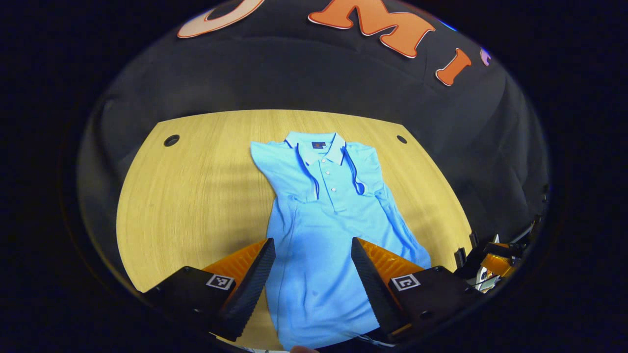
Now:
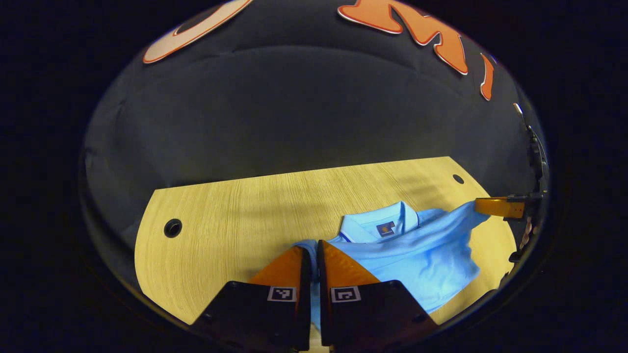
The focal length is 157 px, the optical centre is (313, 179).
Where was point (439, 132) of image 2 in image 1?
[384, 97]
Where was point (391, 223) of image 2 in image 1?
[323, 143]
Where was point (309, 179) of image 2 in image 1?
[273, 114]
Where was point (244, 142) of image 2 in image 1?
[237, 85]
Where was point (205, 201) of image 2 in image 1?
[201, 124]
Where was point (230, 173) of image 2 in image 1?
[222, 106]
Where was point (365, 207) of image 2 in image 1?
[306, 132]
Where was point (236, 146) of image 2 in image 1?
[231, 87]
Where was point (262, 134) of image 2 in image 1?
[249, 81]
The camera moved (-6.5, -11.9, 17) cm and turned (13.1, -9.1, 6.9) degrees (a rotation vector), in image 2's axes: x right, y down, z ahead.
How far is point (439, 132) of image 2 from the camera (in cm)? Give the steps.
In image 1: (384, 97)
Lens distortion: too large to triangulate
Depth ≈ 33.7 cm
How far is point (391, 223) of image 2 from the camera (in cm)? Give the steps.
In image 1: (323, 143)
Lens distortion: too large to triangulate
Depth ≈ 26.2 cm
